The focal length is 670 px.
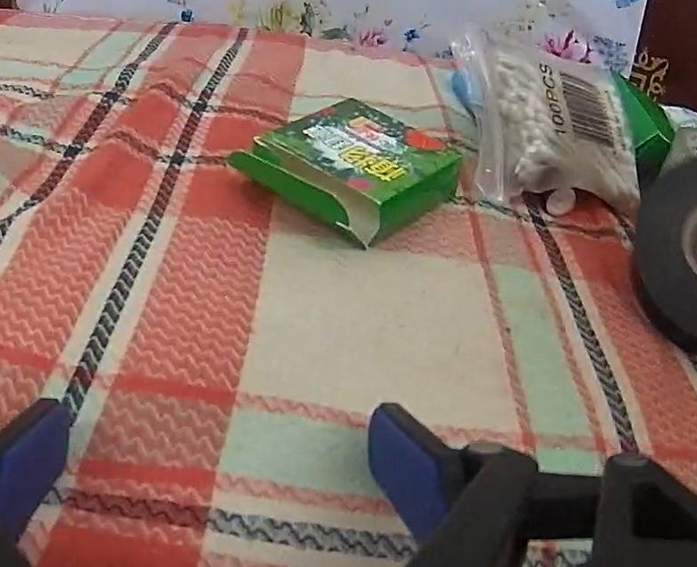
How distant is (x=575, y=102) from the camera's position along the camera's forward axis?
272 mm

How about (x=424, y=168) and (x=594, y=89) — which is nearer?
(x=424, y=168)

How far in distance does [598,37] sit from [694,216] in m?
0.274

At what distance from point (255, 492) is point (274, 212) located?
0.380 ft

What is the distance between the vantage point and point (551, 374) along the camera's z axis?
19.0 cm

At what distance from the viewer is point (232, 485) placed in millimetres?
138

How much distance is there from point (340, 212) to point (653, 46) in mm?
362

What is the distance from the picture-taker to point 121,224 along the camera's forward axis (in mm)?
207

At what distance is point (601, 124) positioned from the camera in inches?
10.84

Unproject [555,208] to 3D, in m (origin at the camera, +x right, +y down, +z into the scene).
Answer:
(0.088, -0.030, 0.272)

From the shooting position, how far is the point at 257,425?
15.4 centimetres

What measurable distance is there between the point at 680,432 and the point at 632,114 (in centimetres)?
19.1

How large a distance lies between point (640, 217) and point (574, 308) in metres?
0.047

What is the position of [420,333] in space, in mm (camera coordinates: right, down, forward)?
(21, 14, 193)

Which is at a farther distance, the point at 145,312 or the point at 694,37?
the point at 694,37

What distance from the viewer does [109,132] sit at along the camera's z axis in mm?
247

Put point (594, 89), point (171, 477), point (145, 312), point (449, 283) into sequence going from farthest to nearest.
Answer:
point (594, 89) → point (449, 283) → point (145, 312) → point (171, 477)

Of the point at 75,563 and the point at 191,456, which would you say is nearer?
the point at 75,563

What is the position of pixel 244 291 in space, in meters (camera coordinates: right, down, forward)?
(-0.030, 0.002, 0.193)

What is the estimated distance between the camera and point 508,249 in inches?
9.40

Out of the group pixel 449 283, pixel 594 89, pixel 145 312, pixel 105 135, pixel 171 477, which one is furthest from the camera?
pixel 594 89

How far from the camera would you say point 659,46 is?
1.464ft

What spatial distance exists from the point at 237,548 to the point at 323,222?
0.129 metres
